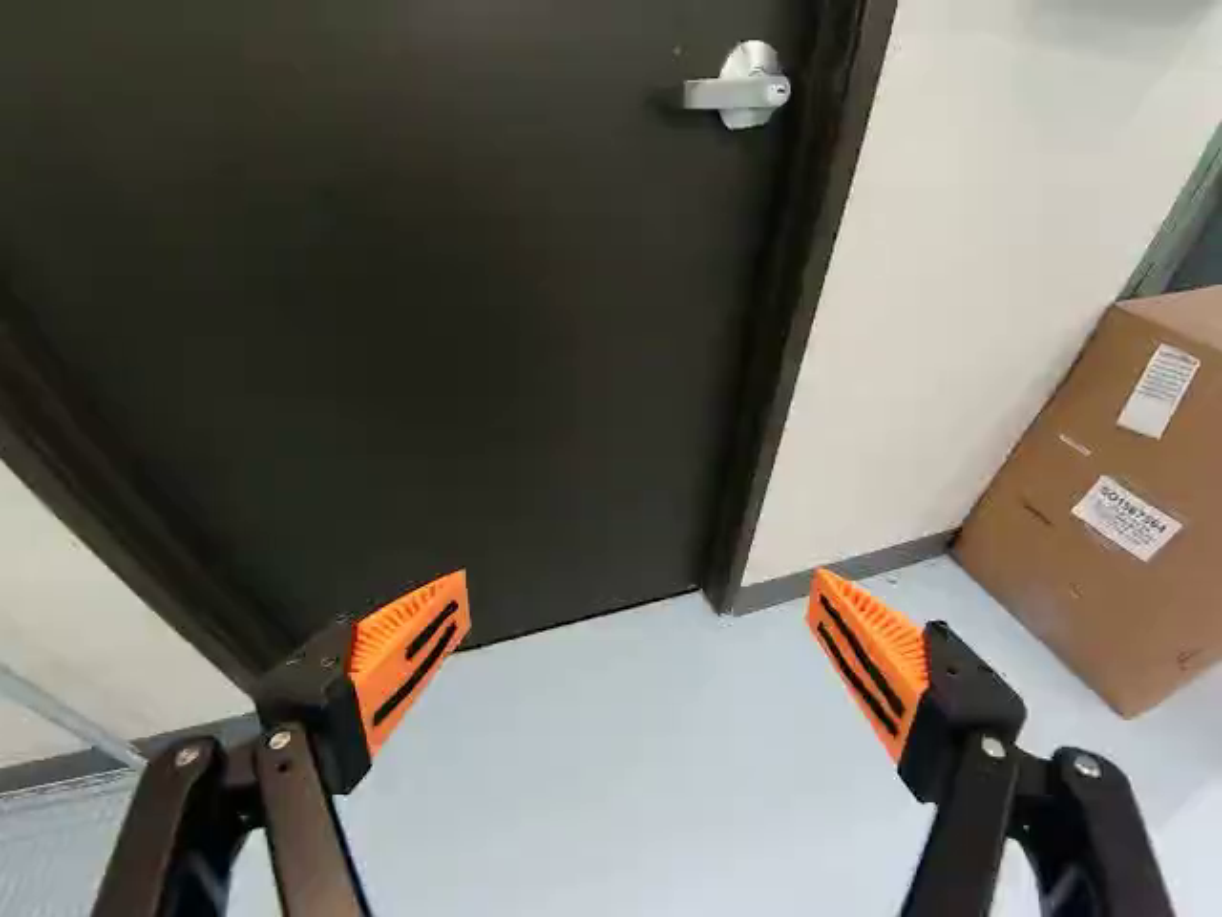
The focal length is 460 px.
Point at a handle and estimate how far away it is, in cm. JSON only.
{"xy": [741, 88], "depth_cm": 47.1}
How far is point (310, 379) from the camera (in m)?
0.60
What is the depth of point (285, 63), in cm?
40.8
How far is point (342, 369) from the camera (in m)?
0.60
